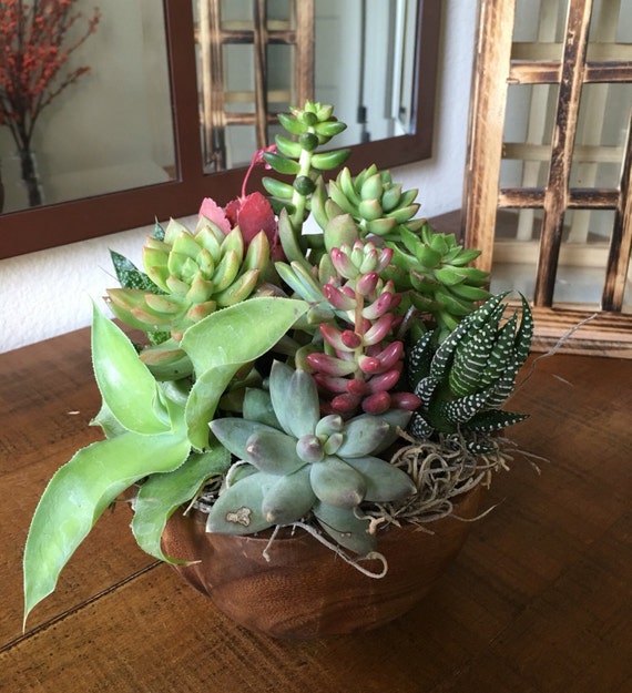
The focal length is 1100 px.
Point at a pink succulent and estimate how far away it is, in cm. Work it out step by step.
Location: (247, 213)
Edges: (235, 197), (279, 258)
Span in pixels = sqrt((279 - 235)^2 + (258 - 197)^2) = 75 px
True span ≈ 4.3 cm
Distance from the camera = focal length * true span / span in pixels = 1100 * 4.3 / 75 = 63.1 cm
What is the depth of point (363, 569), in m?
0.56
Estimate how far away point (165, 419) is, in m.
0.59
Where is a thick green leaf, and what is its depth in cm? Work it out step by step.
Location: (89, 500)
Edges: (24, 620), (160, 434)
Span in pixels = sqrt((160 - 24)^2 + (620 - 434)^2) = 230 px
True span ≈ 12.0 cm
Distance from the camera = focal length * true span / span in pixels = 1100 * 12.0 / 230 = 57.4 cm
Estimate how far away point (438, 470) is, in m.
0.58
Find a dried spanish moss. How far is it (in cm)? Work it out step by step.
Location: (442, 475)
Edges: (373, 517), (506, 438)
Span in pixels = sqrt((506 - 373)^2 + (517 - 438)^2) = 155 px
True span ≈ 8.3 cm
Distance from the camera = focal length * true span / span in pixels = 1100 * 8.3 / 155 = 58.9 cm
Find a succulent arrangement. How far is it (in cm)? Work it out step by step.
Location: (291, 364)
Edges: (29, 532), (477, 253)
Span in pixels = sqrt((477 - 29)^2 + (532 - 253)^2) = 528 px
True span ≈ 28.0 cm
Distance from the camera = focal length * true span / span in pixels = 1100 * 28.0 / 528 = 58.3 cm
